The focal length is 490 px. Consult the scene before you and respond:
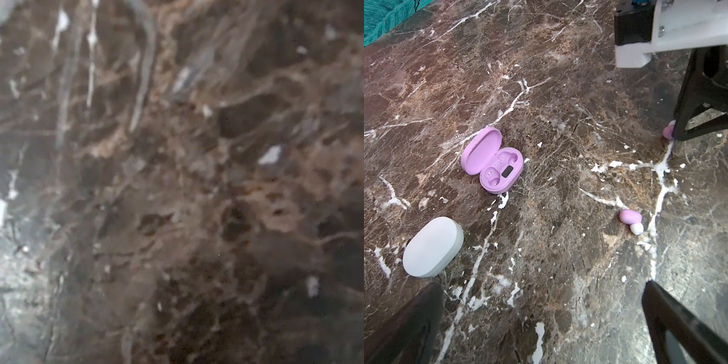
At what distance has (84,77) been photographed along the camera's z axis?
0.304 feet

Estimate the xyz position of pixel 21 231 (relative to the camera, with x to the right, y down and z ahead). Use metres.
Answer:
(-0.034, 0.010, 0.097)

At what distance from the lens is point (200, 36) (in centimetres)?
9.3

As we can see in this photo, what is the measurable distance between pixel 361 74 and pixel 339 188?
0.066 ft

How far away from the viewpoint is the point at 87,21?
91 mm

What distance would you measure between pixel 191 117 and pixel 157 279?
3.2cm

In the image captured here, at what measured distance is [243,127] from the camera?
96mm

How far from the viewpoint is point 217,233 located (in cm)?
10.0

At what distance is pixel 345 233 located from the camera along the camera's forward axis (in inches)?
3.97

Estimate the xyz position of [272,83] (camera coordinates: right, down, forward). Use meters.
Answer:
(0.016, -0.017, 0.095)

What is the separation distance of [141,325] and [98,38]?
5.5 centimetres

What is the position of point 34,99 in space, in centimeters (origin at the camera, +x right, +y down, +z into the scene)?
(-2.9, -1.5, 9.3)

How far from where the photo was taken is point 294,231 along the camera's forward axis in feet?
0.329

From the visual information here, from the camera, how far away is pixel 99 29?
9.1cm

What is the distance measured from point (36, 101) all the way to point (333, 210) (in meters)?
0.061

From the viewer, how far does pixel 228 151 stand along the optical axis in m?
0.097
